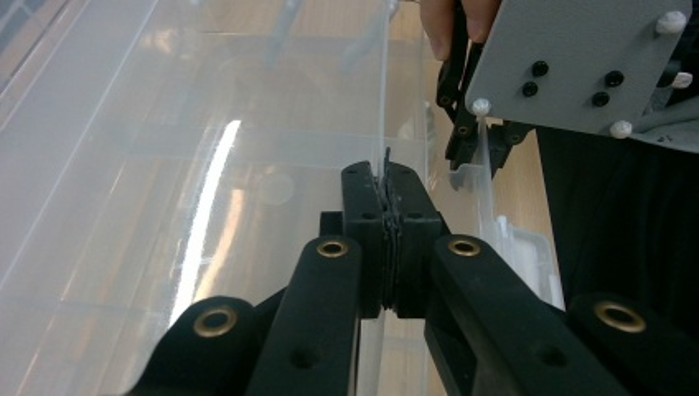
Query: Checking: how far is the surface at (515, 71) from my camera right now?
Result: About 11.8 centimetres
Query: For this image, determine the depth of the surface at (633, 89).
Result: About 11.6 centimetres
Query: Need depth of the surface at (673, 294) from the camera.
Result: About 26.0 centimetres
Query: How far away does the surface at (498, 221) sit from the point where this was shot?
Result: About 18.7 centimetres
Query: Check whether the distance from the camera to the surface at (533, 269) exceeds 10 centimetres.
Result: Yes
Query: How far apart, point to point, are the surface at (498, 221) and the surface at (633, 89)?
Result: About 8.7 centimetres
